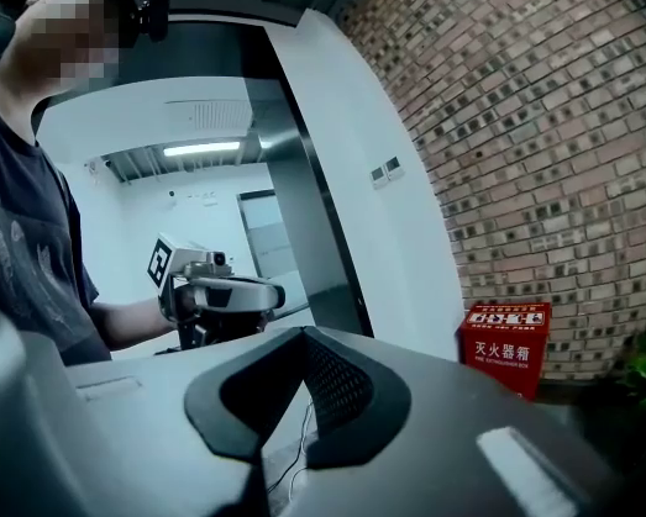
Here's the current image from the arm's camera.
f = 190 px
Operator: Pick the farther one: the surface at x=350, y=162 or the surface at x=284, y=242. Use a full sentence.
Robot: Of the two, the surface at x=350, y=162 and the surface at x=284, y=242, the farther is the surface at x=284, y=242.
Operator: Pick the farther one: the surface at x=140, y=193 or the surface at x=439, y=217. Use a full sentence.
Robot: Of the two, the surface at x=140, y=193 and the surface at x=439, y=217, the farther is the surface at x=140, y=193.
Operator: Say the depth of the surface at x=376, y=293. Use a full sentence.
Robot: Seen from the camera, the surface at x=376, y=293 lies at a depth of 802mm.
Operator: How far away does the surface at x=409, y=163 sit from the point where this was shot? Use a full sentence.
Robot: The surface at x=409, y=163 appears at a camera distance of 795mm.
